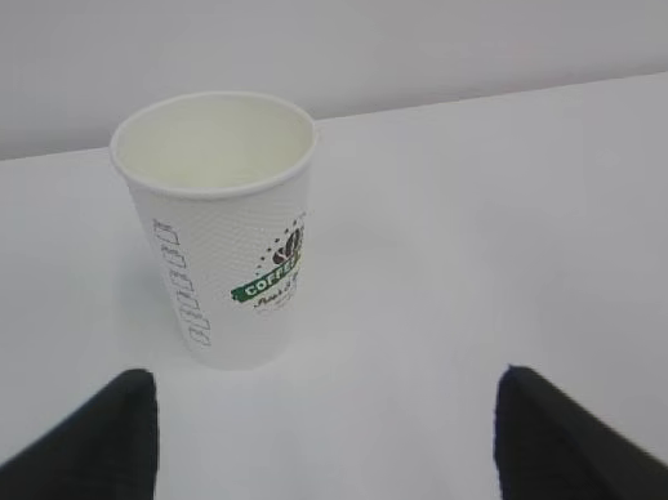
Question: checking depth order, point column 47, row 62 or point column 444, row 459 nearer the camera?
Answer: point column 444, row 459

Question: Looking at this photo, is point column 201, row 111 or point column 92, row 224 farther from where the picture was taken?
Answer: point column 92, row 224

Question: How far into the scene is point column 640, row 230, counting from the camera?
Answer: around 41.8 centimeters

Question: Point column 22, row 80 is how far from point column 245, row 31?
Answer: around 17.0 centimeters

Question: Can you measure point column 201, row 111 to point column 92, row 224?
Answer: around 15.7 centimeters

